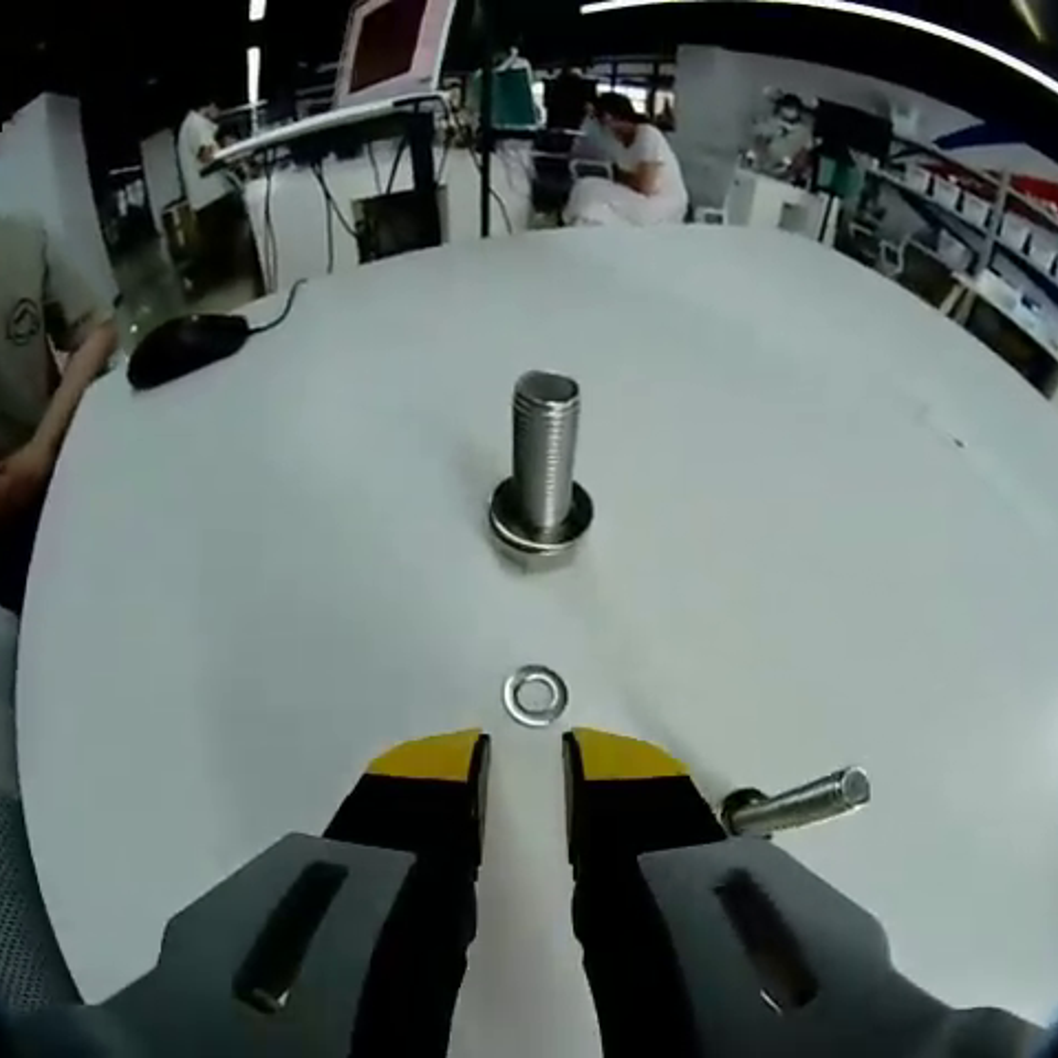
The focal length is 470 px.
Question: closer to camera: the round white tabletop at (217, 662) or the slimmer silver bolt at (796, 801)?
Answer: The slimmer silver bolt

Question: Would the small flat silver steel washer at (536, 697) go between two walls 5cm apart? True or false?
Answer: True

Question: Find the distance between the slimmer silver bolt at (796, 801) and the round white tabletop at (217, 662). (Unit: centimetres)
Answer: 17.7cm

